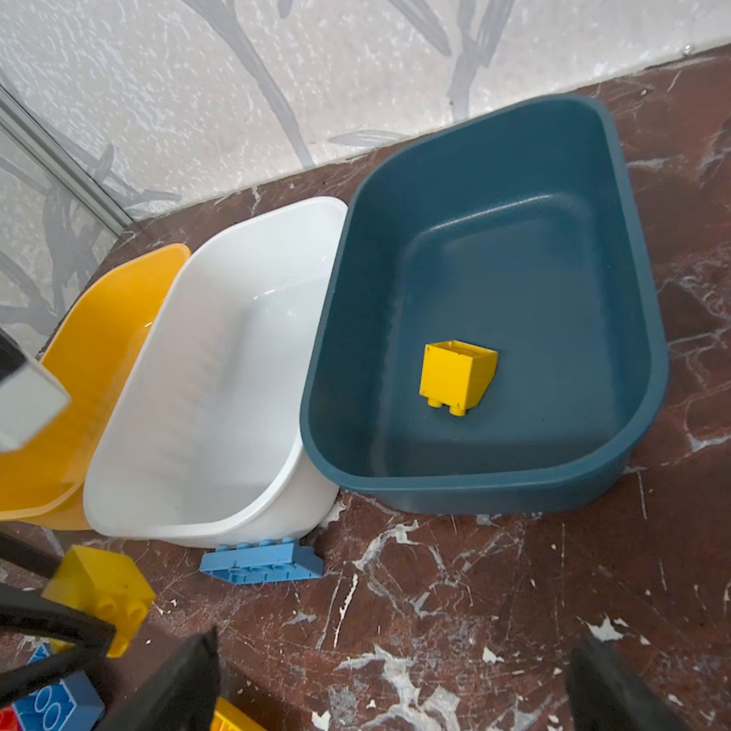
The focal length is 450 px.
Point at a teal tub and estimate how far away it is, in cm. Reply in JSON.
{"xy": [489, 492], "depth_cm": 18.2}
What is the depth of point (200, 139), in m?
0.588
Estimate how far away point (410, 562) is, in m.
0.238
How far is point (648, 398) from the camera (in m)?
0.161
